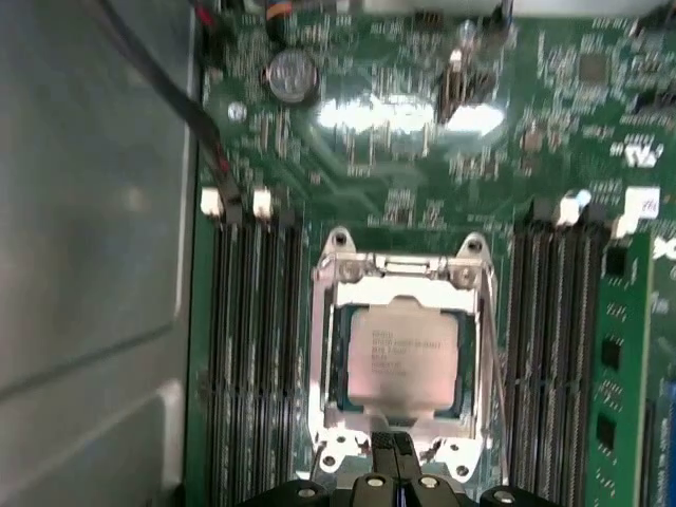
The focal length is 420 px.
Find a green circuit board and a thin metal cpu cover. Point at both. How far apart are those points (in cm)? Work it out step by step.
Green circuit board: pixel (360, 158), depth ≈ 17.5 cm
Thin metal cpu cover: pixel (397, 319), depth ≈ 16.7 cm
Offset in the image plane ≈ 6.7 cm
Depth offset = 17.5 - 16.7 = 0.8 cm
Distance = √(offset in the image plane² + depth offset²) = √(6.7² + 0.8²) = 6.7 cm
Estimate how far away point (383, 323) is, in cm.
16.7
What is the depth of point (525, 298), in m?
0.169
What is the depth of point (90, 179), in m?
0.115
